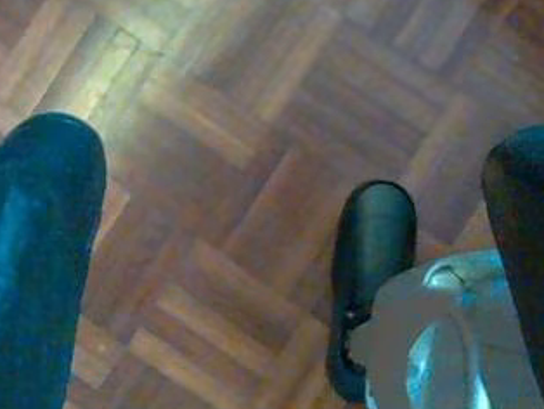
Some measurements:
Give the 3D distance separating point 314,160 and point 409,54.
(A) 0.14 m (B) 0.26 m
A
Order point 442,382 and point 49,401 by distance to the camera: which is closest?
(A) point 442,382 (B) point 49,401
B
Can you measure point 442,382 to point 215,66?
(A) 0.86 m (B) 0.28 m (C) 0.59 m (D) 0.41 m
D
Need depth of point 215,66 from the camera.
(A) 2.62 m (B) 0.65 m (C) 1.30 m (D) 5.25 m
B
Guess how far point 174,132 is from the lens.
(A) 1.37 m (B) 0.66 m
B
What's the depth to point 409,54?
(A) 0.65 m (B) 0.41 m
A
What's the range from the camera to point 399,172?
(A) 0.37 m (B) 0.67 m
B
Please tell me the depth of point 314,160 as seen from the camera.
(A) 0.66 m (B) 1.55 m (C) 0.43 m (D) 1.01 m
A
